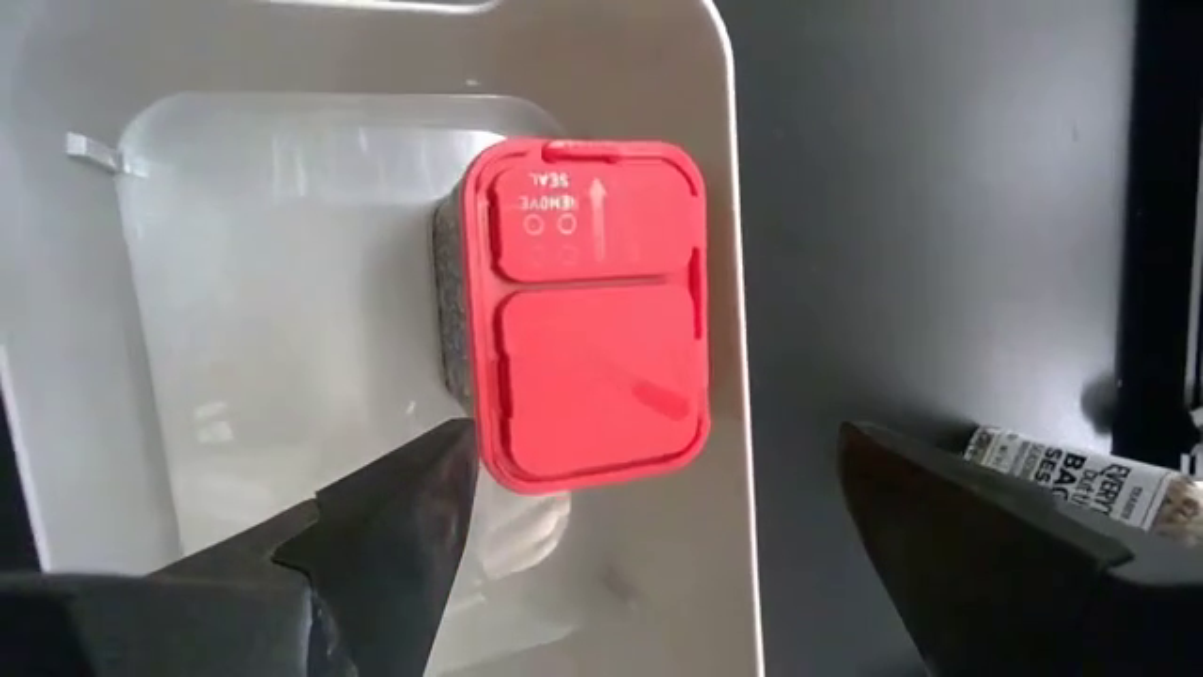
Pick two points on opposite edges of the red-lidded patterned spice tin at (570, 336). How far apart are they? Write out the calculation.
Actual size ≈ 6.7 cm
Edge pixels: (567, 140), (574, 488)
Apparent size = sqrt((574 - 567)^2 + (488 - 140)^2) = 348 px
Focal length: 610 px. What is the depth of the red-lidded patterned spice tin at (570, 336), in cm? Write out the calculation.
Distance from the camera = focal length * actual size / apparent size = 610 * 6.7 / 348 = 11.7 cm
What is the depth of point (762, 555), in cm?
24.6
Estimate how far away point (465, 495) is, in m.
0.097
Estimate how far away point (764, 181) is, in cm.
22.8
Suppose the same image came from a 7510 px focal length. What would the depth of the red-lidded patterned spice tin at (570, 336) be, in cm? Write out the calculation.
Distance from the camera = focal length * actual size / apparent size = 7510 * 6.7 / 348 = 144.6 cm
